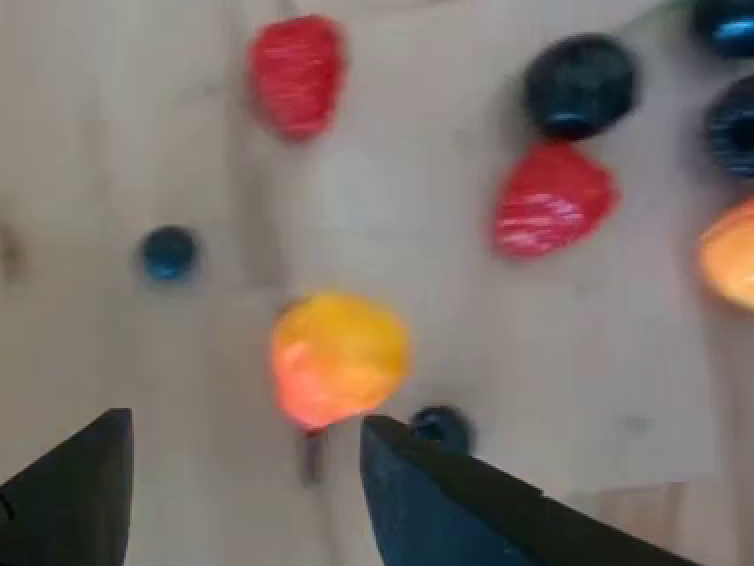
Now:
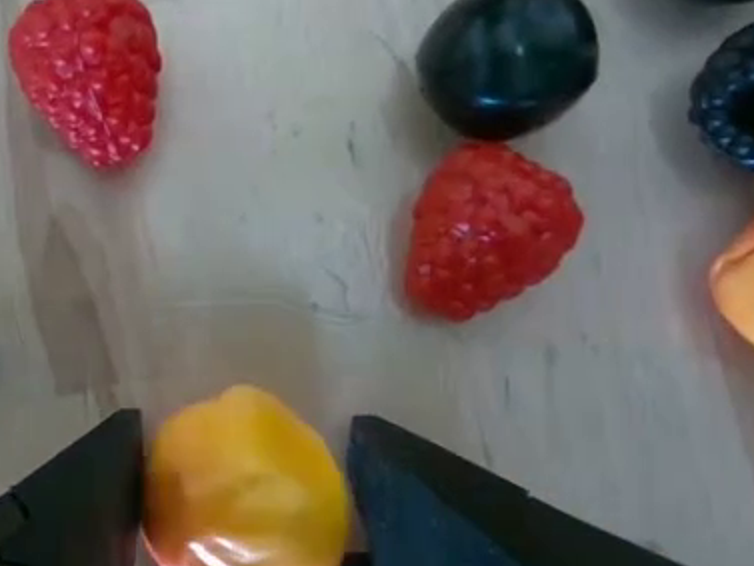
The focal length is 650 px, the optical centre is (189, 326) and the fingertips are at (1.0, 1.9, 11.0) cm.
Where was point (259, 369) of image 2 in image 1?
[385, 279]
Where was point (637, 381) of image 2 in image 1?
[637, 309]
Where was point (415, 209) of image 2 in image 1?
[503, 182]
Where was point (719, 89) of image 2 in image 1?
[723, 117]
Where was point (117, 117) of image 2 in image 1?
[319, 105]
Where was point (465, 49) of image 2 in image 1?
[552, 81]
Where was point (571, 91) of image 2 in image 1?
[616, 114]
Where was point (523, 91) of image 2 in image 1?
[585, 112]
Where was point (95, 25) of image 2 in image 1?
[320, 46]
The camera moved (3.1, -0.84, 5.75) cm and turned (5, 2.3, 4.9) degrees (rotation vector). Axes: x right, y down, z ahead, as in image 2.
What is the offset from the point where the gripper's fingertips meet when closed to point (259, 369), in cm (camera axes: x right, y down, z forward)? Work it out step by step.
In image 1: (385, 279)
Lens distortion: small
Corrected for the turn = (385, 279) rotated by (-5, -2.3, -4.9) degrees = (354, 321)
Shift in x = 354 - 259 = 95 px
Pixels from centre = 354 - 189 = 165 px
Depth = (focal length * move right - pixels from centre * move ahead) / shift = (650 * 3.1 - 165 * 5.75) / 95 = (2015 - 948.75) / 95 = 1066.25 / 95 = 11.2 cm
Right of the camera = (x - centre x) * depth / focal length = (259 - 189) * 11.2 / 650 = 1.2 cm
Down from the camera = (y - centre y) * depth / focal length = (369 - 326) * 11.2 / 650 = 0.7 cm
From the fingertips = (right, down, depth) - fingertips = (1.2, 0.7, 11.2) - (1.0, 1.9, 11.0) = (0.2, -1.2, 0.2) cm
Would the fingertips close on that exact spot? maybe
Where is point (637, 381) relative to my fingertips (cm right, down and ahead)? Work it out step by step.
In image 1: (637, 309)
Lens distortion: small
Corrected for the turn = (637, 309) rotated by (-5, -2.3, -4.9) degrees = (599, 329)
Shift in y = 329 - 381 = -52 px
Pixels from centre = 329 - 326 = 3 px
Depth = (focal length * move down - pixels from centre * move ahead) / shift = (650 * (-0.84) - 3 * 5.75) / (-52) = (-546 - 17.25) / (-52) = -563.25 / (-52) = 10.8 cm
Right of the camera = (x - centre x) * depth / focal length = (637 - 189) * 10.8 / 650 = 7.4 cm
Down from the camera = (y - centre y) * depth / focal length = (381 - 326) * 10.8 / 650 = 0.9 cm
From the fingertips = (right, down, depth) - fingertips = (7.4, 0.9, 10.8) - (1.0, 1.9, 11.0) = (6.4, -1.0, -0.2) cm
Would the fingertips close on that exact spot? no
